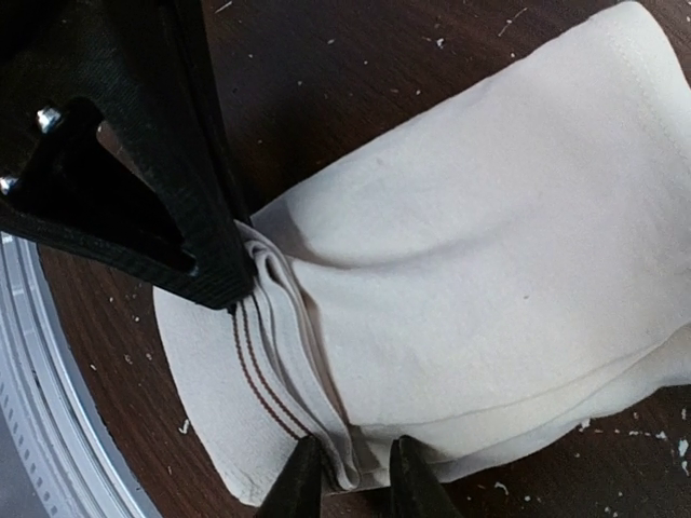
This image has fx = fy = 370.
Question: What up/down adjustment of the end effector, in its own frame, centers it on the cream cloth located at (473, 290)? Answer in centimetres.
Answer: up: 4.5

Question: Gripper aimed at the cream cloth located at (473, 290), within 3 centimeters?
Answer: No

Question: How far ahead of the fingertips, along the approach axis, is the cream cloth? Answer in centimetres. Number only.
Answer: 1.4

